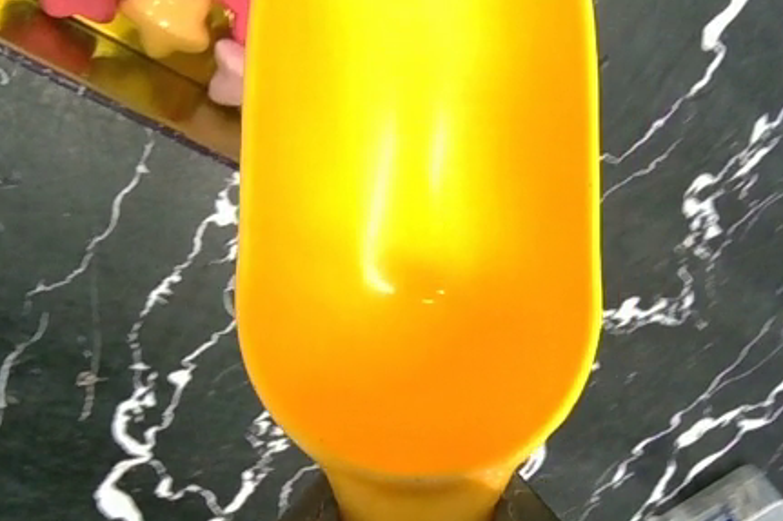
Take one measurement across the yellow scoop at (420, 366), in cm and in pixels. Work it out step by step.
True size ≈ 4.9 cm
Edges: (247, 366), (589, 366)
Apparent size = 589 - 247 = 342 px
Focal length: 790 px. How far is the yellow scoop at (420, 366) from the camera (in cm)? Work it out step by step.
Distance from the camera = focal length × true size / apparent size = 790 × 4.9 / 342 = 11.3 cm
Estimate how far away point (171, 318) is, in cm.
27.7
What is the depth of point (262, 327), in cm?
11.5
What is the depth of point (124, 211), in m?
0.248
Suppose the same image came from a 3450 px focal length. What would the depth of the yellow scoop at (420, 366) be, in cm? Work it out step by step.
Distance from the camera = focal length × true size / apparent size = 3450 × 4.9 / 342 = 49.4 cm
